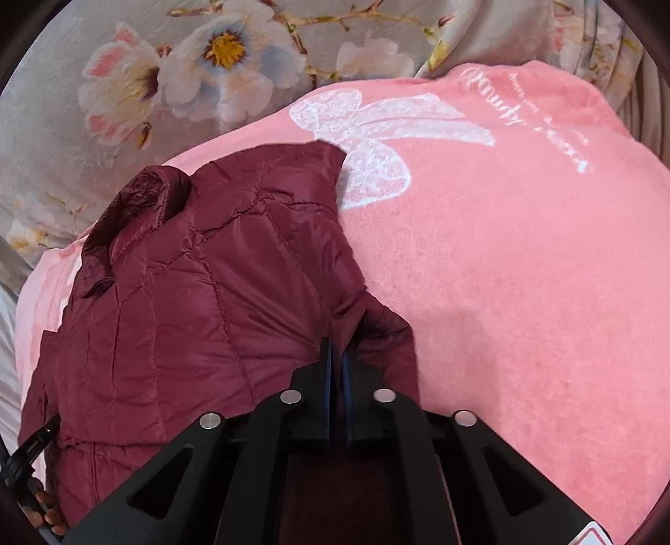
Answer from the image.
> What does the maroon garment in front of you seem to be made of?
It seems to be made of a smooth, slightly shiny synthetic fabric with stitched quilting.
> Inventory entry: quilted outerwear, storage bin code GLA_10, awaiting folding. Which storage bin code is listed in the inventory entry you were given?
GLA_10
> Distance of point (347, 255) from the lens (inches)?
5.1 inches
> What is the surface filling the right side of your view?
A pink blanket or cloth
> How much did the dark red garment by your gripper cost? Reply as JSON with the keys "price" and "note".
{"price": null, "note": "The price can't be told from the photo."}
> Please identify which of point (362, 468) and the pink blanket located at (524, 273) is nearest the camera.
point (362, 468)
